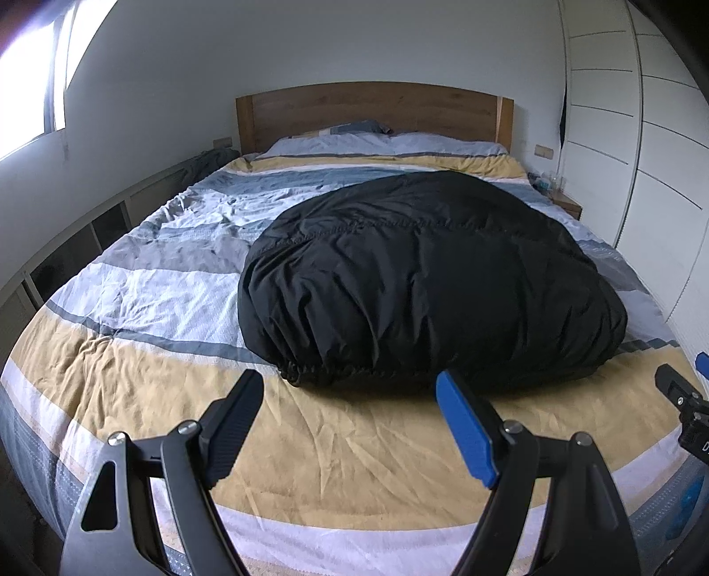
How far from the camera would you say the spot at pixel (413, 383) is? approximately 0.254 metres
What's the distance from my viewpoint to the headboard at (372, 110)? approximately 1.421 metres
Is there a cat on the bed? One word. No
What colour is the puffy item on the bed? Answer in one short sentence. It is black.
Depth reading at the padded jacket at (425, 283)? approximately 0.239 metres
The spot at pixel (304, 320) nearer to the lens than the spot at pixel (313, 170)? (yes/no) yes
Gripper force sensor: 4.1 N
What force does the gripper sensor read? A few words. 4.1 N
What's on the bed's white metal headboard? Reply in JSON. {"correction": "The headboard is brown and looks wooden, not white metal."}
